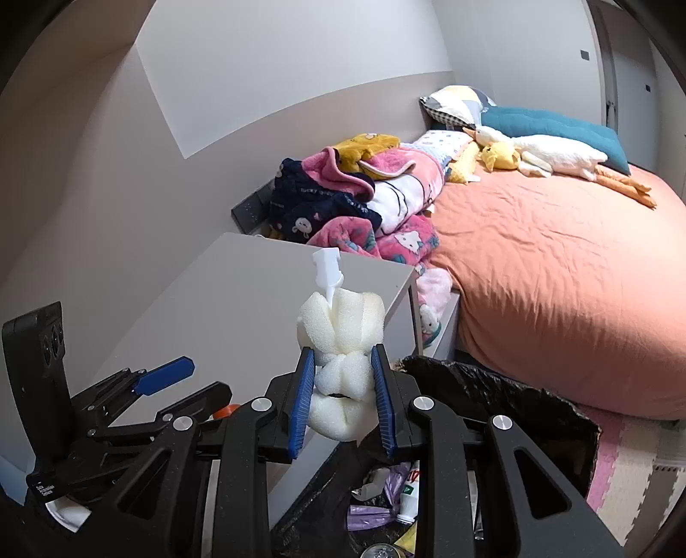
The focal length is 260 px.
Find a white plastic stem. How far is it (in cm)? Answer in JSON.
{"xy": [329, 277], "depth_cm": 15.2}
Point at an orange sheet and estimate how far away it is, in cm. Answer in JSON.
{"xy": [525, 247], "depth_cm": 66.3}
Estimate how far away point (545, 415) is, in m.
0.23
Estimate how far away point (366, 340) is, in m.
0.12
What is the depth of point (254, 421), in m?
0.07
